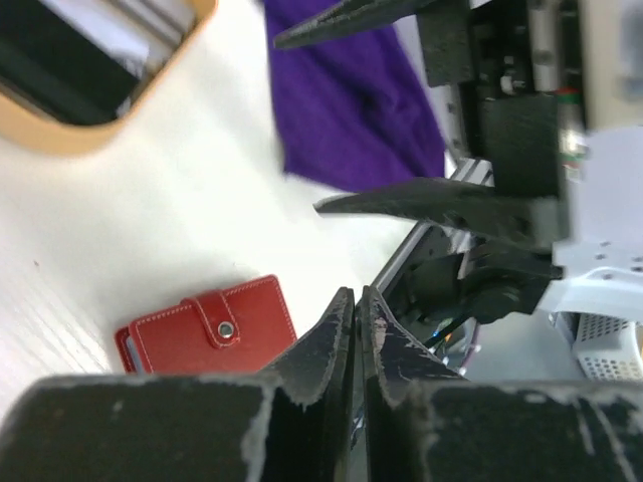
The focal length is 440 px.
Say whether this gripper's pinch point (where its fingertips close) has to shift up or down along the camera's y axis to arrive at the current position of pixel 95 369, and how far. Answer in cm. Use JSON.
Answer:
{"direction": "down", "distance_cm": 5.2}

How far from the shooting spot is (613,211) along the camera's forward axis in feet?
1.930

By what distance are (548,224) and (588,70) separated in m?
0.057

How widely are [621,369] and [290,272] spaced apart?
58.5 centimetres

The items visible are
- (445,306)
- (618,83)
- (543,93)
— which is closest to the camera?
(618,83)

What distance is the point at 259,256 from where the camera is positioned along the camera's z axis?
344 mm

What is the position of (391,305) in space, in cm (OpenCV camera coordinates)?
(6.9, 6.3, 41.9)

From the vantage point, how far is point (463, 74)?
0.662ft

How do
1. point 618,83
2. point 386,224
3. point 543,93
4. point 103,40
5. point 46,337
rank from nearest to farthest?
point 618,83, point 543,93, point 46,337, point 103,40, point 386,224

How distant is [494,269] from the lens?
351mm

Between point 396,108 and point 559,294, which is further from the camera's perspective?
point 396,108

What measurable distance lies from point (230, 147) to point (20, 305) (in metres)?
0.178

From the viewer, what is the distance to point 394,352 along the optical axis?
8.7 cm

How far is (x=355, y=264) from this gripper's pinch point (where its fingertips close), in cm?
26.2

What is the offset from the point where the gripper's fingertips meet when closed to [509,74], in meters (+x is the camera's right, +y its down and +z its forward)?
(0.071, -0.093, 0.036)

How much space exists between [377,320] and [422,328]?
1.148 feet

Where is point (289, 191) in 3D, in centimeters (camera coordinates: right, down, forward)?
(-2.6, -4.3, 38.1)

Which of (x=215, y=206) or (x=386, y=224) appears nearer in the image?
(x=215, y=206)

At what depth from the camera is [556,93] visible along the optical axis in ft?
0.507

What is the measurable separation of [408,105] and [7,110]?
0.371m

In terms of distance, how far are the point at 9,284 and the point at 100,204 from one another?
0.215 feet

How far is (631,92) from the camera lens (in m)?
0.135

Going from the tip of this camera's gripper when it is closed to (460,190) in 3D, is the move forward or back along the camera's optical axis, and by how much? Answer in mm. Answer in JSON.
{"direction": "forward", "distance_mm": 49}

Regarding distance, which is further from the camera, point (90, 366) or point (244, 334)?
point (244, 334)

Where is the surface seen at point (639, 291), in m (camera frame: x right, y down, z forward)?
(0.251, 0.040, 0.317)

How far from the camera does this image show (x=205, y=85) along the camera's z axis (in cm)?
35.2

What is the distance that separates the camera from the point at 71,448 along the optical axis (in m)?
0.032
